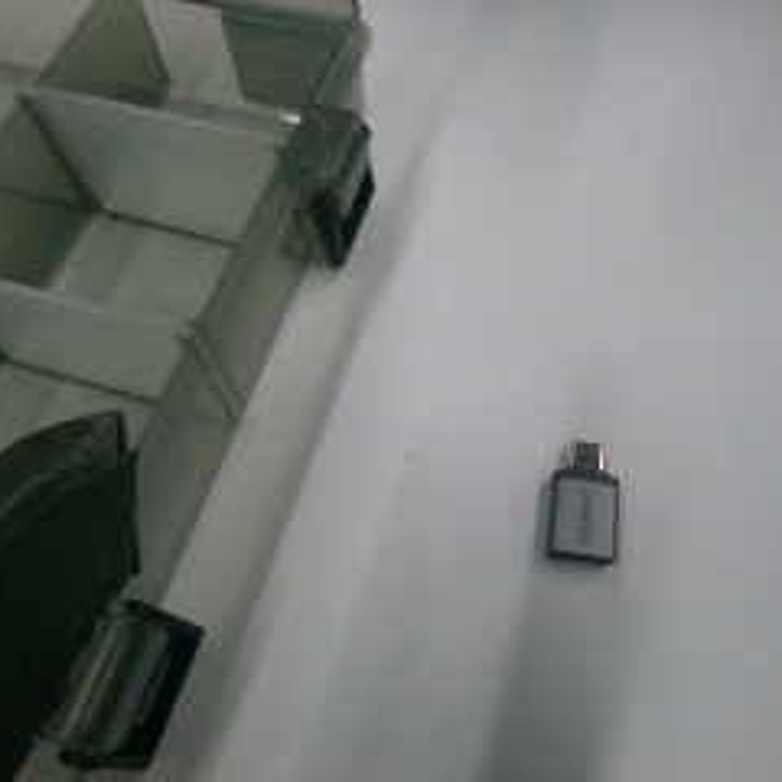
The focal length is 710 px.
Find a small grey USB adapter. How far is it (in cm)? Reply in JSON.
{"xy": [581, 532], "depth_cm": 14.9}
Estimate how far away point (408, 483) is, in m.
0.16
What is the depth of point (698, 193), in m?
0.20
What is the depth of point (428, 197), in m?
0.20
